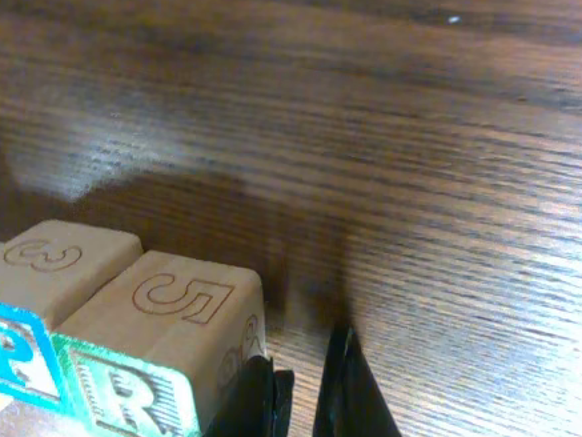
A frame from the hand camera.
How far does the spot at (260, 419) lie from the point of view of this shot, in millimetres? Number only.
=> 63
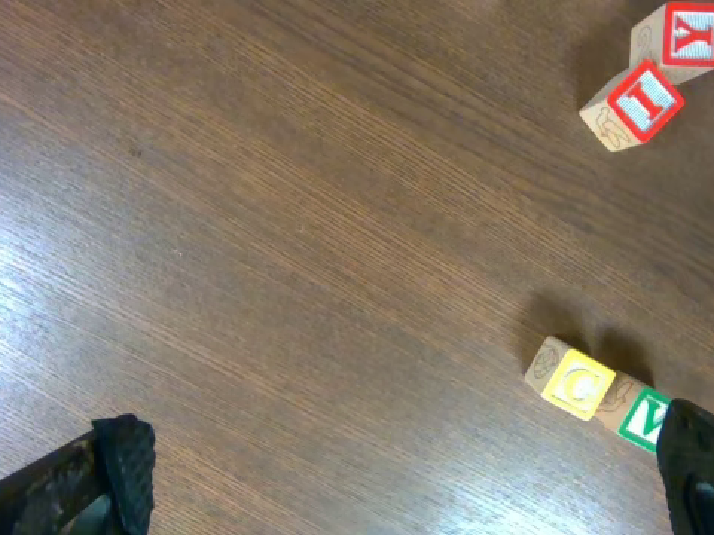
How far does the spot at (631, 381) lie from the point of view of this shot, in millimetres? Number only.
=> 252
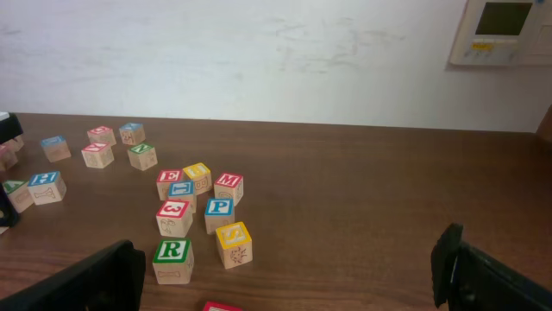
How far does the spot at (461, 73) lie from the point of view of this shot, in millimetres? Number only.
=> 566
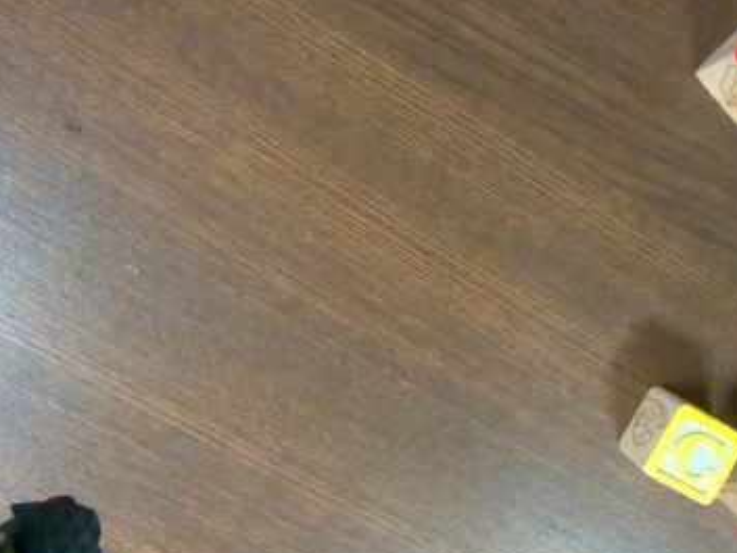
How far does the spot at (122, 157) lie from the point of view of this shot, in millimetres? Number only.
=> 271
